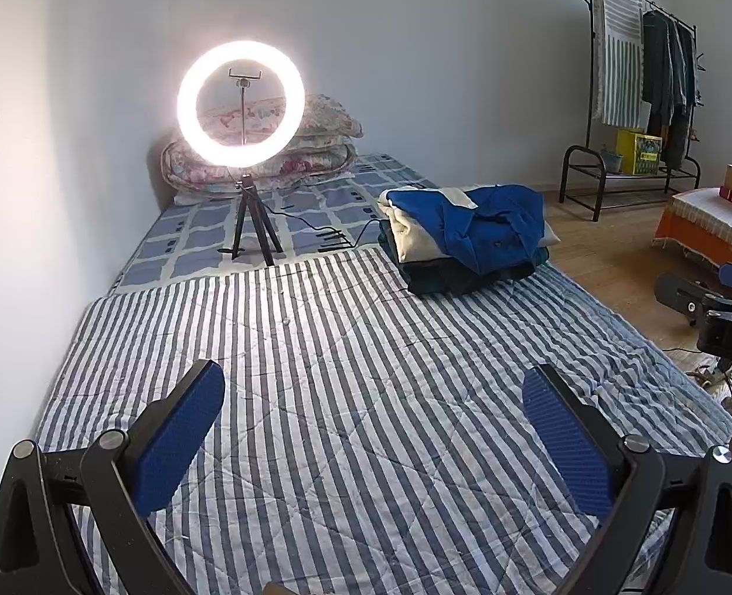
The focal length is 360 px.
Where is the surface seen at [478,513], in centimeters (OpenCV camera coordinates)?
(11.2, 22.3, 30.6)

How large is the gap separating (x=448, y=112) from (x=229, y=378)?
1742mm

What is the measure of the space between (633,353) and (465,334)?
0.929ft

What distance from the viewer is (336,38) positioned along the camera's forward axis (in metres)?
1.344

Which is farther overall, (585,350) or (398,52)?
(398,52)

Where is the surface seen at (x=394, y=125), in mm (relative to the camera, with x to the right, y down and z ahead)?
(142, -855, 1651)

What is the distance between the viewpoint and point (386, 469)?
0.360 meters

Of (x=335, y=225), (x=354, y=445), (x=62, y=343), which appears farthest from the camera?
(x=335, y=225)

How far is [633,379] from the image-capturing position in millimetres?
389

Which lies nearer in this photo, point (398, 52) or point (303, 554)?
point (303, 554)

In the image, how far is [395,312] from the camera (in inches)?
23.72

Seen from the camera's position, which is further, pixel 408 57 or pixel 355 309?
pixel 408 57

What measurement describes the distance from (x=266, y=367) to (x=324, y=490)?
0.212 meters

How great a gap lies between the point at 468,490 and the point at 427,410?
0.123 m

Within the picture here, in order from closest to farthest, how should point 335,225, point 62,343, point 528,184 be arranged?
1. point 62,343
2. point 335,225
3. point 528,184

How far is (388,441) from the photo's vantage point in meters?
0.392

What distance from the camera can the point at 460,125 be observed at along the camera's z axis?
173.7cm

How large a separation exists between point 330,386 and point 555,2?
93.50 inches

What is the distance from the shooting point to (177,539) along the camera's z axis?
270mm

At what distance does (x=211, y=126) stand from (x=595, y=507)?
124.9 cm

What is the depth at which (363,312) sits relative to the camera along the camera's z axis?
1.985ft

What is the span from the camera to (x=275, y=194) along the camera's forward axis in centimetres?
117.7

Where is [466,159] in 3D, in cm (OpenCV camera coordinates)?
(56.5, -76.7, 185.5)
